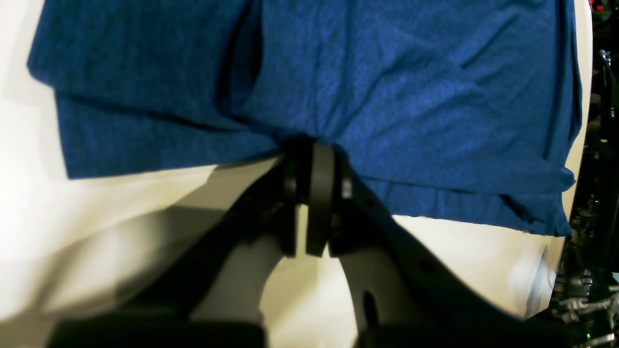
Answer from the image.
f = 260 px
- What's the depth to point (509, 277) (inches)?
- 12.8in
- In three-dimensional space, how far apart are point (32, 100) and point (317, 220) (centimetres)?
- 9.7cm
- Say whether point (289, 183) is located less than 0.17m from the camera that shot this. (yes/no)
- Yes
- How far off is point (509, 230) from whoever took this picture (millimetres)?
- 289mm
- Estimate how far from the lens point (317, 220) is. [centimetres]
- 9.8cm
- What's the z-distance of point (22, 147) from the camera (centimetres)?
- 7.7cm
